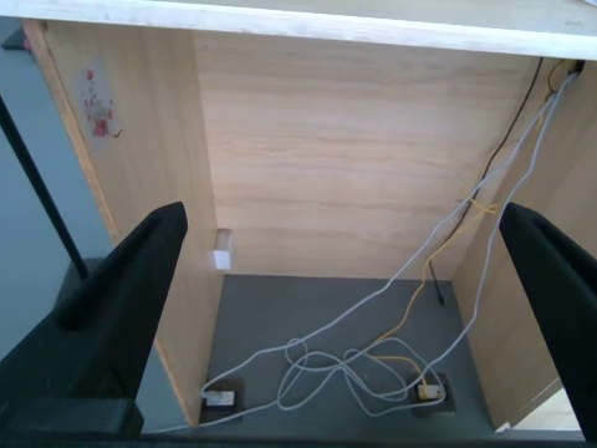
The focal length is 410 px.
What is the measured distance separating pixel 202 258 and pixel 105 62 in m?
0.624

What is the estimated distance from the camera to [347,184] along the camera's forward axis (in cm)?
109.4

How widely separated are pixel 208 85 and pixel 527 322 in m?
0.896

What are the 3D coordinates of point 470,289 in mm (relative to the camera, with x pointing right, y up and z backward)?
(516, -196, -1228)

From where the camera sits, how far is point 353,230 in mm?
1214

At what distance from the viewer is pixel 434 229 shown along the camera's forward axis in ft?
3.963

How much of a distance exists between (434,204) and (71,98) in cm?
96.4

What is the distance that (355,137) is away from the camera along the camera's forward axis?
0.996 metres

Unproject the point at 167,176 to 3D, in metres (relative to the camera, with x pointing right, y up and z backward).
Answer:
(-0.206, 0.075, -0.681)

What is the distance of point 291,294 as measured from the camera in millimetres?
1313

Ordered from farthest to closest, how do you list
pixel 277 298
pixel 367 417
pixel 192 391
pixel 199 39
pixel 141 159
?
pixel 277 298
pixel 367 417
pixel 192 391
pixel 199 39
pixel 141 159

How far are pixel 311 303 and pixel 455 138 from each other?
0.634 m

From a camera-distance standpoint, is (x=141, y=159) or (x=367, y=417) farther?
(x=367, y=417)

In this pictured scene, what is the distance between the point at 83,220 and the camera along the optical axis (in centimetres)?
140.8

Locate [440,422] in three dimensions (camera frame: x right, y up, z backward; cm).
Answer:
(37.9, -52.6, -109.1)

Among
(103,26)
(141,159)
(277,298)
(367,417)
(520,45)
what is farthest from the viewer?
(277,298)

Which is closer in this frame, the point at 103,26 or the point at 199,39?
the point at 103,26

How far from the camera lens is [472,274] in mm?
1222

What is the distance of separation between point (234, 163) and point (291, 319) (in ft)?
1.646

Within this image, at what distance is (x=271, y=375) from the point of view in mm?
1147

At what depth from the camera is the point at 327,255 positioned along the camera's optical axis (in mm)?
1293

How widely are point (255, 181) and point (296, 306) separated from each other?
427mm
